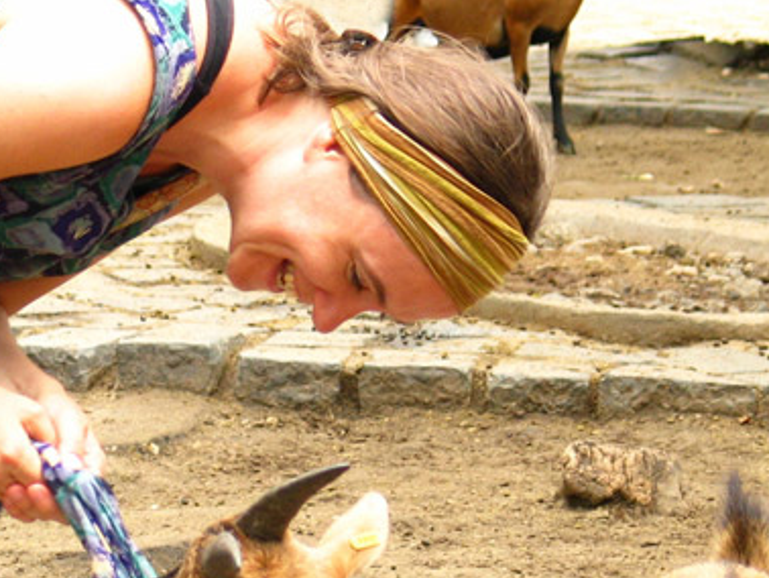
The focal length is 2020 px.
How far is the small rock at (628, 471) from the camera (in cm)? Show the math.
Endpoints: (559, 472), (681, 479)
Physical size: about 36.0 cm
Size in the image = sqrt((681 - 559)^2 + (479 - 472)^2) = 122 px
Depth = focal length * physical size / size in the image = 2020 * 36.0 / 122 = 596.1 cm
